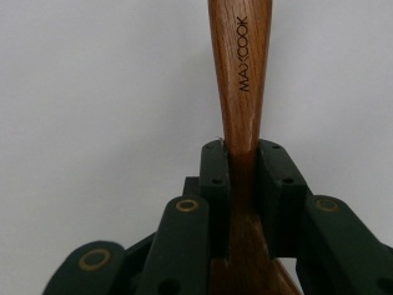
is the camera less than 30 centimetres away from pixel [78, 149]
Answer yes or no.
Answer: yes
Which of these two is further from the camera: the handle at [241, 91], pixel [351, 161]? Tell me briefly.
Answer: That's pixel [351, 161].
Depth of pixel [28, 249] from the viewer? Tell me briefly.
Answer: It's about 13.3 centimetres away.
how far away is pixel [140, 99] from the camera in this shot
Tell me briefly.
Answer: 14.1 centimetres or so.
